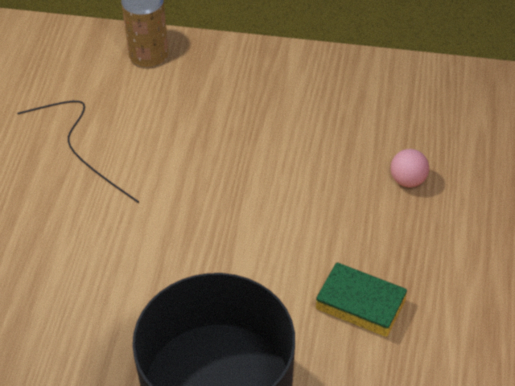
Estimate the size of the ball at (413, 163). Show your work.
Actual size ≈ 5.5 cm
Endpoints: (396, 181), (423, 154)
Size in the image = √((423 - 396)² + (181 - 154)²) = 38 px
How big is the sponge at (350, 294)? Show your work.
Actual size ≈ 10.8 cm
Endpoints: (324, 284), (398, 313)
Size in the image = √((398 - 324)² + (313 - 284)²) = 79 px
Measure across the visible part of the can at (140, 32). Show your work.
Actual size ≈ 6.5 cm
Endpoints: (125, 34), (166, 30)
Size in the image = √((166 - 125)² + (34 - 30)²) = 41 px
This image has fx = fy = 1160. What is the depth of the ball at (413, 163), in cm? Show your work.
Distance = focal length · actual size / size in the image = 1160 · 5.5 / 38 = 167.9 cm
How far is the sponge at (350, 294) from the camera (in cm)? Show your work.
Distance = focal length · actual size / size in the image = 1160 · 10.8 / 79 = 158.6 cm
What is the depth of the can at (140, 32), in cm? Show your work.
Distance = focal length · actual size / size in the image = 1160 · 6.5 / 41 = 183.9 cm
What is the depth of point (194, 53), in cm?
191.2
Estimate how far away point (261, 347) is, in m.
1.539
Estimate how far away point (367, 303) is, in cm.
155.5
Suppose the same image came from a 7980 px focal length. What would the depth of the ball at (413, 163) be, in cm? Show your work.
Distance = focal length · actual size / size in the image = 7980 · 5.5 / 38 = 1155.0 cm
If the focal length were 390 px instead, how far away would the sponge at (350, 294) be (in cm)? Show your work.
Distance = focal length · actual size / size in the image = 390 · 10.8 / 79 = 53.3 cm
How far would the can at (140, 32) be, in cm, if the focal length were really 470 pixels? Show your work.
Distance = focal length · actual size / size in the image = 470 · 6.5 / 41 = 74.5 cm
